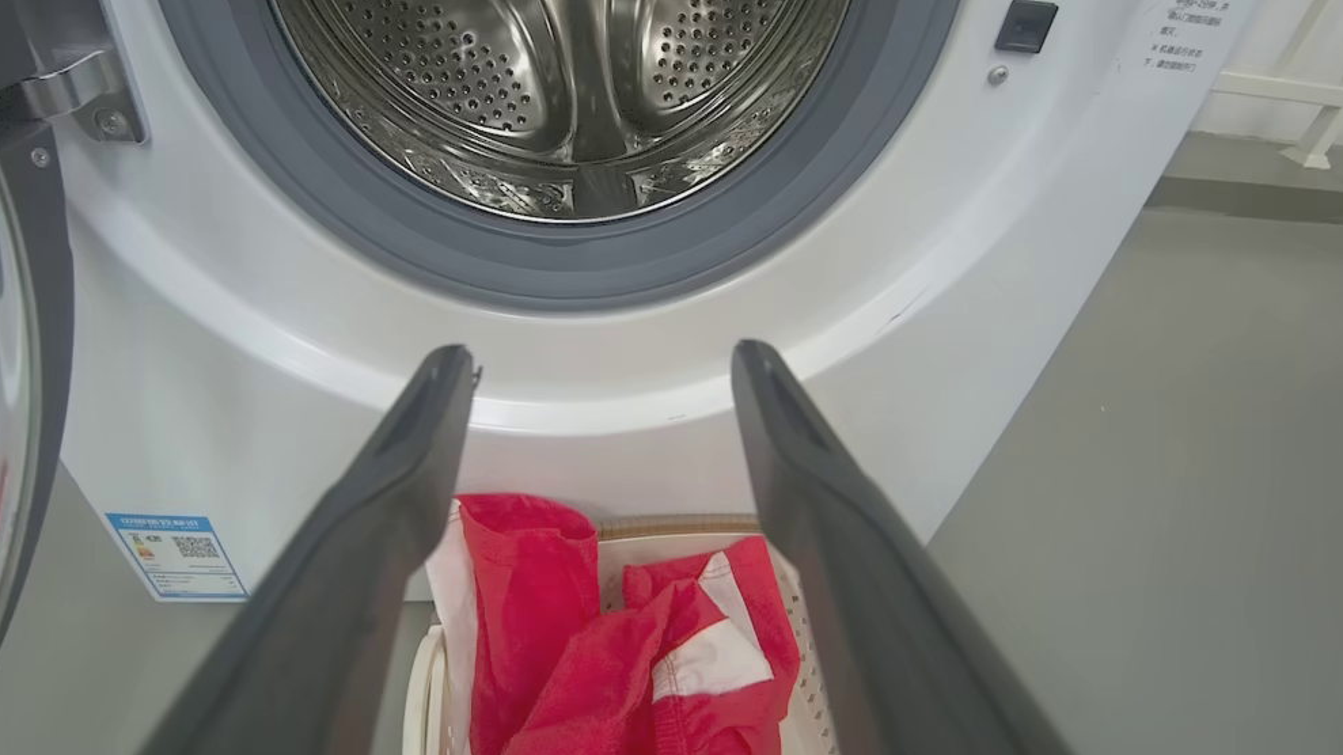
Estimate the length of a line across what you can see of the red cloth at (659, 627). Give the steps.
Real size ≈ 18.2 cm
Opposite edges: (477, 627), (789, 627)
Size in pixels = 789 − 477 = 312 px
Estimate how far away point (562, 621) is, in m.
0.399
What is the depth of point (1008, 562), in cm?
63.7
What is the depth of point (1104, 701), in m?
0.539
